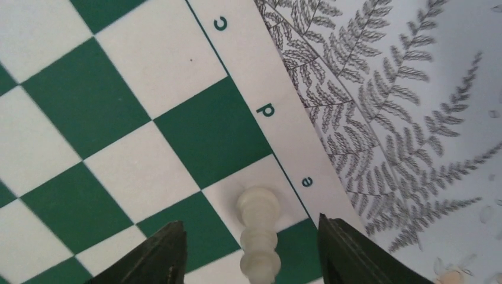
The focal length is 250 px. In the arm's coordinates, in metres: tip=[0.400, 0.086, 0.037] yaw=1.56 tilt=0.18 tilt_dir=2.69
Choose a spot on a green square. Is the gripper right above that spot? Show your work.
Green square: pixel (209, 128)
Spot straight below the gripper: (257, 234)
Offset right in the image ≈ -0.018 m
Offset up in the image ≈ 0.036 m
Image right, in the arm's axes = (cos(yaw), sin(yaw)) = (cos(1.56), sin(1.56)) = (0.011, 1.000)
Image up, in the arm's axes = (-sin(yaw), cos(yaw)) = (-1.000, 0.011)
Move = offset right × image right + offset up × image up = -0.018 × (0.011, 1.000) + 0.036 × (-1.000, 0.011) = (-0.036, -0.018) m
Target = tip + move = (0.400, 0.086) + (-0.036, -0.018) = (0.364, 0.068) m
Distance to move = √((-0.036)² + (-0.018)²) = 0.040 m
Lined up (within 0.02 m)? 0.040 ≥ 0.02, so no
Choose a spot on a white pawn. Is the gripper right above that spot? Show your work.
White pawn: pixel (258, 207)
Spot straight below the gripper: (257, 234)
Offset right in the image ≈ 0.001 m
Offset up in the image ≈ 0.003 m
Image right, in the arm's axes = (cos(yaw), sin(yaw)) = (cos(1.56), sin(1.56)) = (0.011, 1.000)
Image up, in the arm's axes = (-sin(yaw), cos(yaw)) = (-1.000, 0.011)
Move = offset right × image right + offset up × image up = 0.001 × (0.011, 1.000) + 0.003 × (-1.000, 0.011) = (-0.003, 0.001) m
Target = tip + move = (0.400, 0.086) + (-0.003, 0.001) = (0.397, 0.087) m
Distance to move = √((-0.003)² + 0.001²) = 0.003 m
Lined up (within 0.02 m)? 0.003 < 0.02, so yes
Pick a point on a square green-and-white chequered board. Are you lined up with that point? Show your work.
Square green-and-white chequered board: pixel (138, 144)
Spot straight below the gripper: (257, 234)
Offset right in the image ≈ -0.048 m
Offset up in the image ≈ 0.029 m
Image right, in the arm's axes = (cos(yaw), sin(yaw)) = (cos(1.56), sin(1.56)) = (0.011, 1.000)
Image up, in the arm's axes = (-sin(yaw), cos(yaw)) = (-1.000, 0.011)
Move = offset right × image right + offset up × image up = -0.048 × (0.011, 1.000) + 0.029 × (-1.000, 0.011) = (-0.030, -0.048) m
Target = tip + move = (0.400, 0.086) + (-0.030, -0.048) = (0.370, 0.038) m
Distance to move = √((-0.030)² + (-0.048)²) = 0.057 m
Lined up (within 0.02 m)? 0.057 ≥ 0.02, so no
